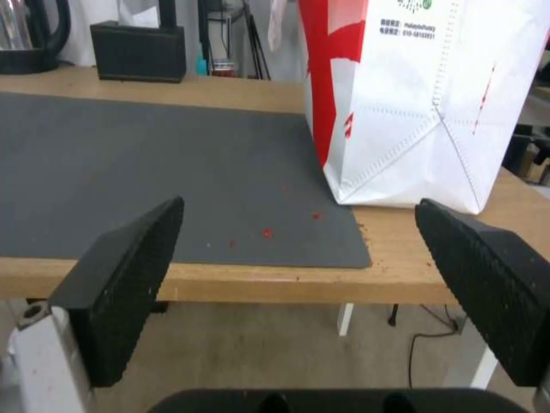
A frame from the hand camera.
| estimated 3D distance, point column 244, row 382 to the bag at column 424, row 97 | 0.968 metres. |
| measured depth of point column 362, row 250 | 0.287 metres. |
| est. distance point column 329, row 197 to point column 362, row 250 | 0.090 metres. |
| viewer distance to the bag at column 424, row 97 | 0.296 metres. |
